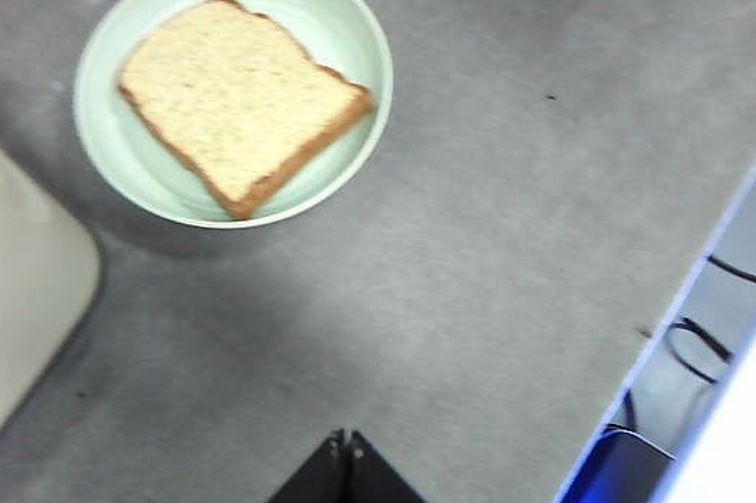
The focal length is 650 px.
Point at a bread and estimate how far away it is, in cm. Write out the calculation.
Pixel: (222, 82)
Edges: (174, 153), (294, 39)
Span in pixels = √((294 - 174)² + (153 - 39)²) = 166 px
Real span ≈ 10.7 cm
Distance = focal length × real span / span in pixels = 650 × 10.7 / 166 = 41.9 cm
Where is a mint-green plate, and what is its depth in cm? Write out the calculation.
Pixel: (329, 19)
Edges: (75, 102), (390, 102)
Span in pixels = 390 - 75 = 315 px
Real span ≈ 19.5 cm
Distance = focal length × real span / span in pixels = 650 × 19.5 / 315 = 40.2 cm
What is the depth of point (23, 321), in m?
0.340
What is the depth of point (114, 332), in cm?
40.0
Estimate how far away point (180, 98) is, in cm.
41.2
